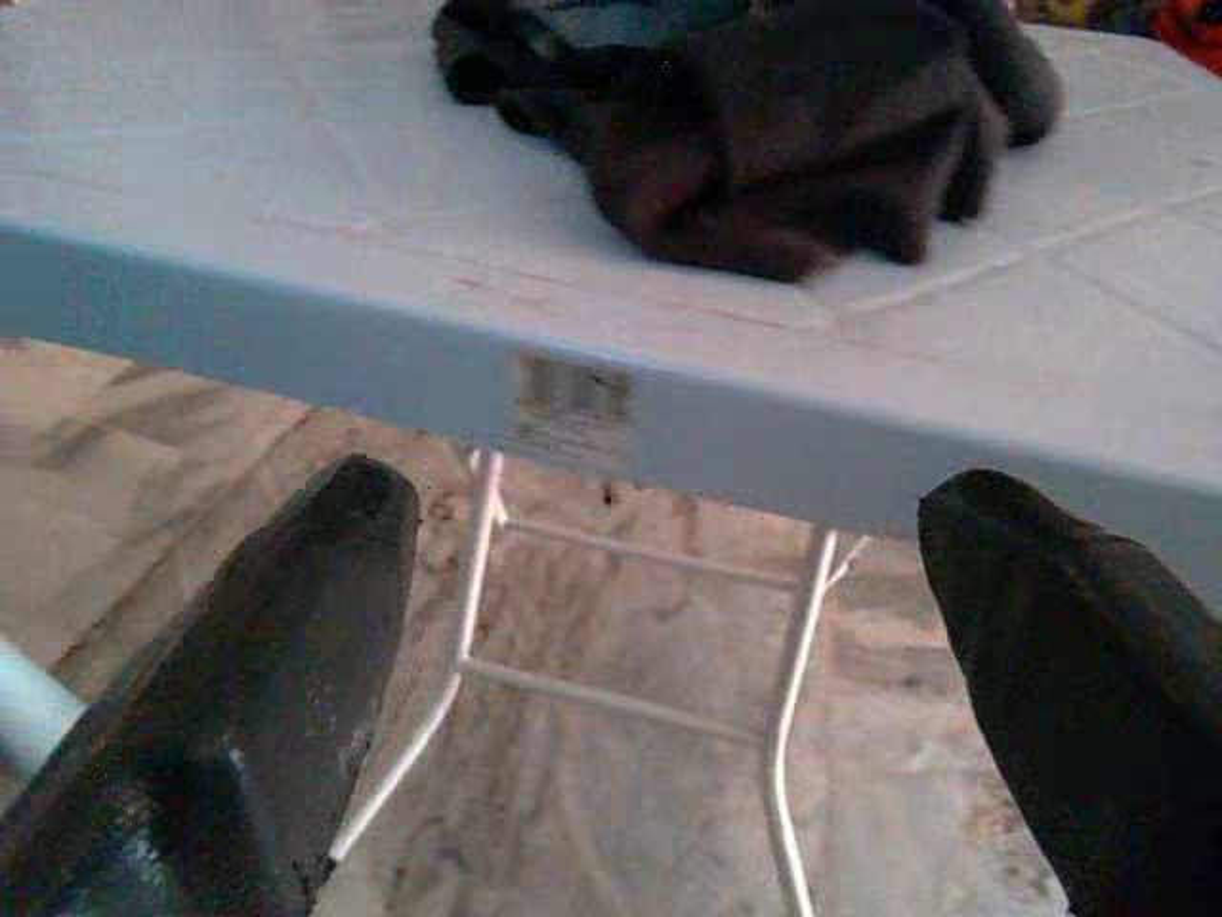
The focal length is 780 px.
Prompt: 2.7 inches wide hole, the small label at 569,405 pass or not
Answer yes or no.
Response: yes

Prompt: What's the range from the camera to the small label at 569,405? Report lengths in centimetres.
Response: 20.1 centimetres

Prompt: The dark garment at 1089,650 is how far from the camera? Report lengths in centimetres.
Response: 6.9 centimetres

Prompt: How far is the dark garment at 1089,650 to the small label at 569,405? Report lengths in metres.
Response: 0.146 metres

